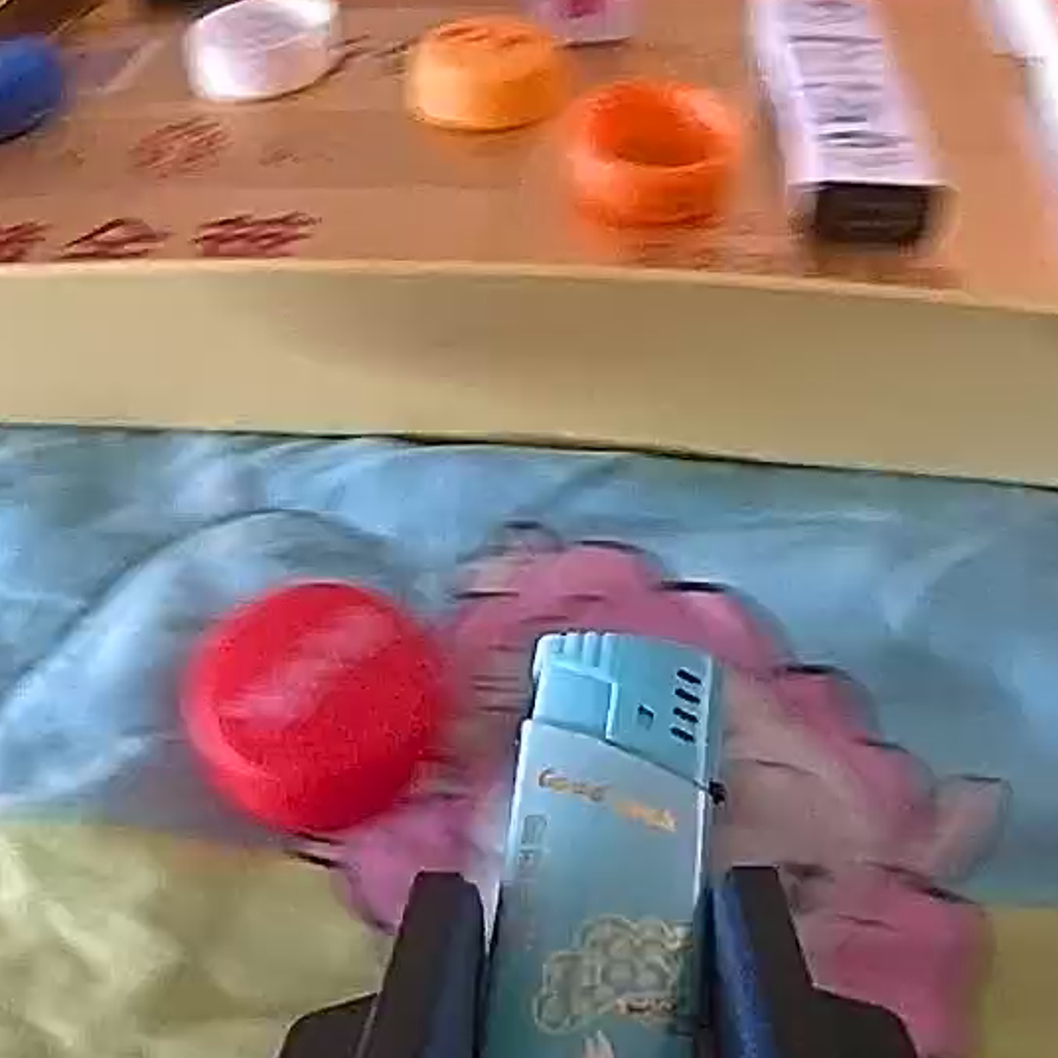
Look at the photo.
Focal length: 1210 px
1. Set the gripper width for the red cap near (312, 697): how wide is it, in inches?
1.2 inches
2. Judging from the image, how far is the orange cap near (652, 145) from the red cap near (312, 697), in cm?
12.9 centimetres
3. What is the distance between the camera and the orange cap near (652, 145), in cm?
21.3 centimetres
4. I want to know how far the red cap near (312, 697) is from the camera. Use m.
0.137 metres
